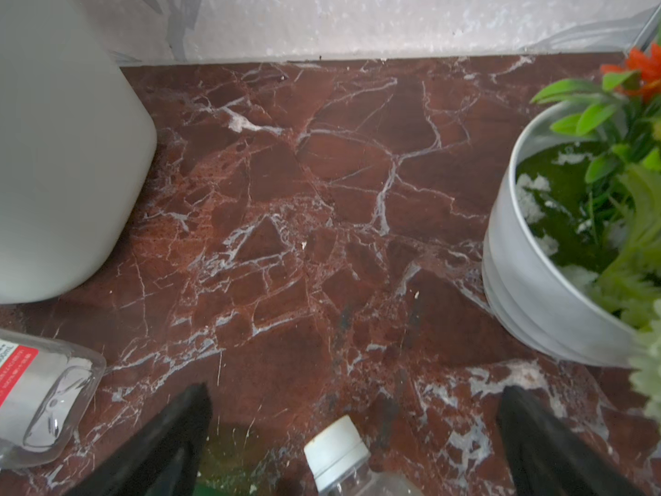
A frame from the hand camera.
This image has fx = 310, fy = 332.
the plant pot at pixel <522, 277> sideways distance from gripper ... 8.5 cm to the right
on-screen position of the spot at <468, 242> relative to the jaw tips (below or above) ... above
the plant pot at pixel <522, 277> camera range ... 15.1 cm
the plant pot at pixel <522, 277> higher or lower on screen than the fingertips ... higher
